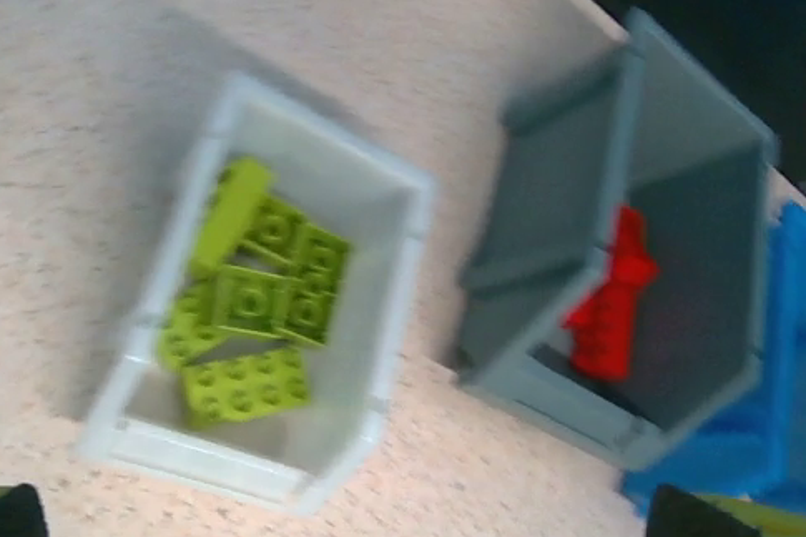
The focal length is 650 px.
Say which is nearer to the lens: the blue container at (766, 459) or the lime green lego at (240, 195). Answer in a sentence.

Looking at the blue container at (766, 459) and the lime green lego at (240, 195), the camera sits closer to the lime green lego.

